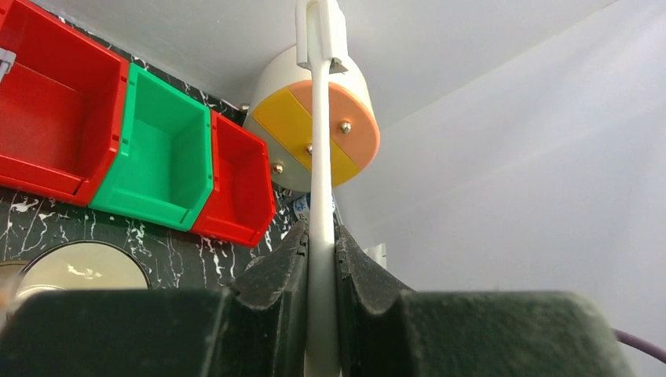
- shallower of the point at column 580, row 93 and the point at column 340, row 320: The point at column 340, row 320
- the point at column 621, row 239/the point at column 540, row 93 closer to camera: The point at column 621, row 239
- the point at column 419, row 256 distance from lens: 0.82 m
